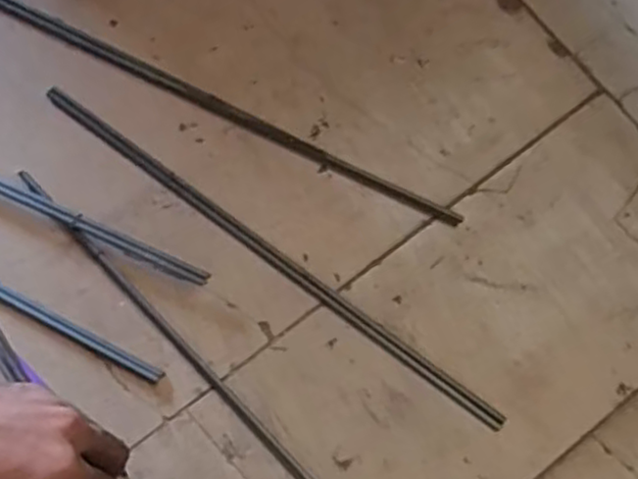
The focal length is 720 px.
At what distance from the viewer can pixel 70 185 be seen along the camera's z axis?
512mm

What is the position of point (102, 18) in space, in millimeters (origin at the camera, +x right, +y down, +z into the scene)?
(-165, -169, 548)

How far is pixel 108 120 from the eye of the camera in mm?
526

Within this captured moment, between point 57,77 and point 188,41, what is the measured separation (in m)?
0.101

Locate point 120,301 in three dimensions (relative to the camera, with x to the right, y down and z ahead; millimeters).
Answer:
(-139, 43, 495)

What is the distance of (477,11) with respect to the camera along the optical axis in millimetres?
572

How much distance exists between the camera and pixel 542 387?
0.500 metres

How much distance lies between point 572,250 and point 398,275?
0.422 feet

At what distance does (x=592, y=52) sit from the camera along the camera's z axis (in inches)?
22.55

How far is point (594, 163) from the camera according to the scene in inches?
21.63

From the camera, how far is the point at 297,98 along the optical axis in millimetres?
544

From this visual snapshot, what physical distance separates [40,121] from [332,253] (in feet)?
0.779

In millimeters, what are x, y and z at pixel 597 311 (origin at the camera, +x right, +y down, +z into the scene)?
(196, 51, 517)

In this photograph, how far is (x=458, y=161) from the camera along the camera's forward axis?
53.9 cm

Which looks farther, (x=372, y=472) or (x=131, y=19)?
(x=131, y=19)

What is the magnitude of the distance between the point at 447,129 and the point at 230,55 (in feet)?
0.564

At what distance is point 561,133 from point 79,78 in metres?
0.363

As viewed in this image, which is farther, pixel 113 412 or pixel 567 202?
pixel 567 202

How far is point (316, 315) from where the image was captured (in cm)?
50.2

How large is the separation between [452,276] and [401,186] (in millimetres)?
75

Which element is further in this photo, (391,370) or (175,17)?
(175,17)
